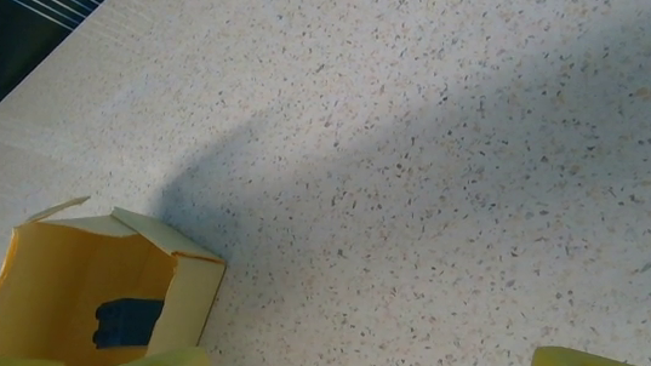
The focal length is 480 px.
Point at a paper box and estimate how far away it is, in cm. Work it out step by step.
Position in the image: (67, 267)
Edge pixels: (2, 266), (200, 332)
Apparent size = √((200 − 2)² + (332 − 266)²) = 209 px
Actual size ≈ 12.0 cm
Depth = focal length × actual size ÷ apparent size = 480 × 12.0 ÷ 209 = 27.6 cm
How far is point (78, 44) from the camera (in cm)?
62.1
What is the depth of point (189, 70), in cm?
42.4
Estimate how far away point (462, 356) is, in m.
0.213
